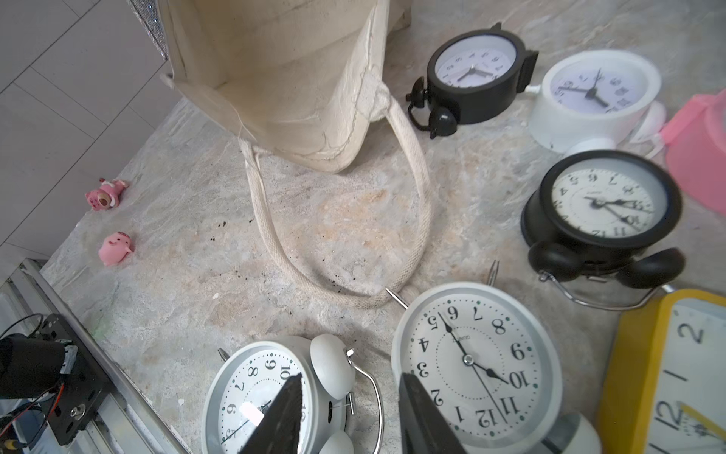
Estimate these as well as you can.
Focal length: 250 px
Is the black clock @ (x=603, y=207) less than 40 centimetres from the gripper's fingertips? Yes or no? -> yes
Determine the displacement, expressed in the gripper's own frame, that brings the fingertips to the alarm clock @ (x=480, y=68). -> right: 14.5 centimetres; up: 12.1 centimetres; forward: 28.5 centimetres
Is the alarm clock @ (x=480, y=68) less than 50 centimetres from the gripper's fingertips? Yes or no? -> yes
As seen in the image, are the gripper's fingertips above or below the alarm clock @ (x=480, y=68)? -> below
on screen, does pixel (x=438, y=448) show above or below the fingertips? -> below
